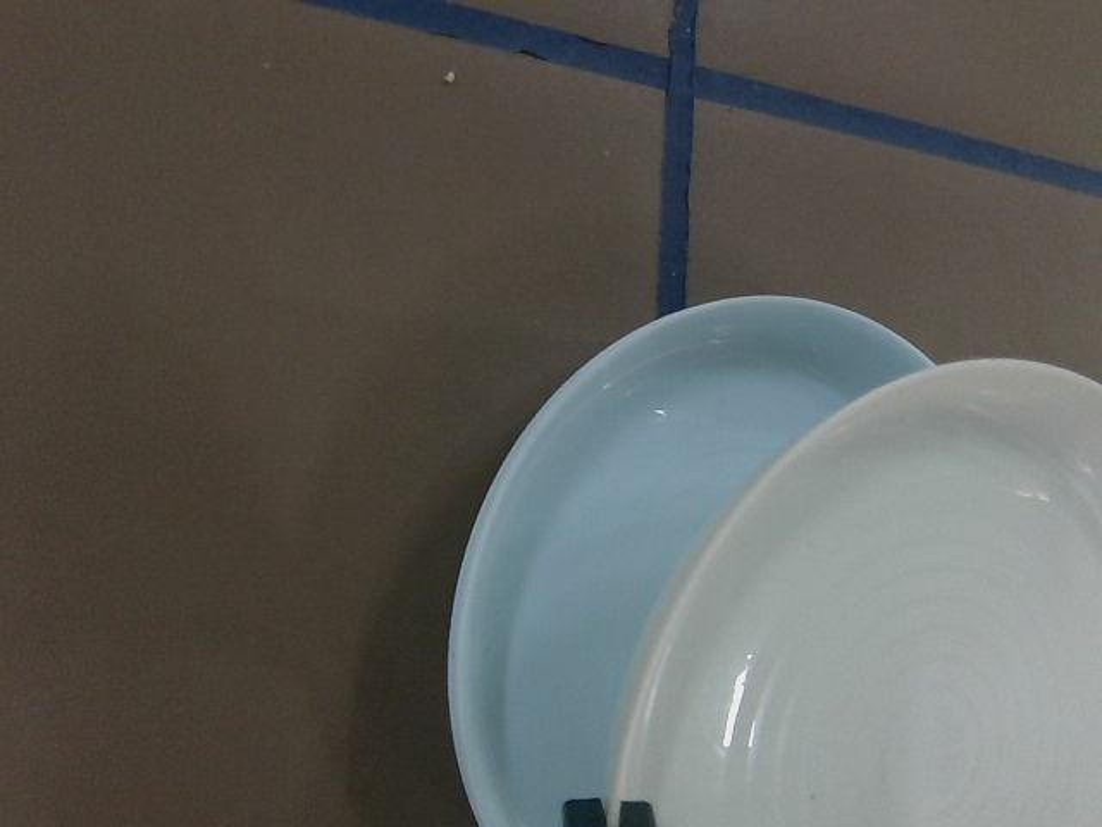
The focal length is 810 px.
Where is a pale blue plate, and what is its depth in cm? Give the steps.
Location: (644, 447)
Opposite edges: (456, 751), (801, 300)
Size in the image = √((801 − 456)² + (751 − 300)²) = 568 px
True size ≈ 14.5 cm
Depth = focal length × true size ÷ size in the image = 810 × 14.5 ÷ 568 = 20.7 cm
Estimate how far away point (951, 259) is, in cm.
27.0
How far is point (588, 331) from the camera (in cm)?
22.2
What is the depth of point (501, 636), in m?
0.202
